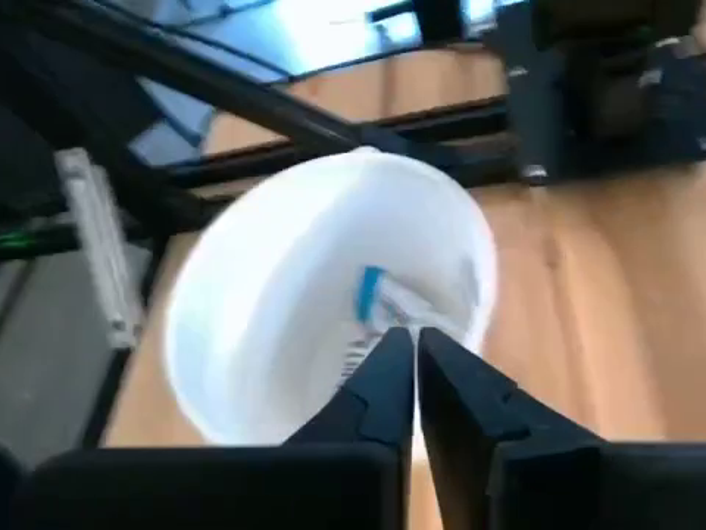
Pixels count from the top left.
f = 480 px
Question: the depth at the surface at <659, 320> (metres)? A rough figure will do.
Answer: 0.26

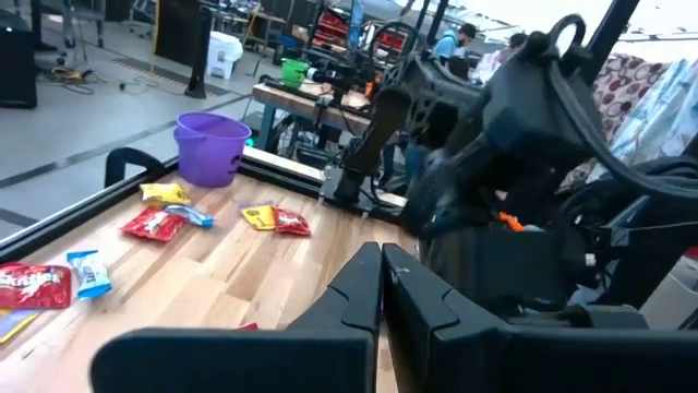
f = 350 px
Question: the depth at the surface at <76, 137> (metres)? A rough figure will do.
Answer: 2.53

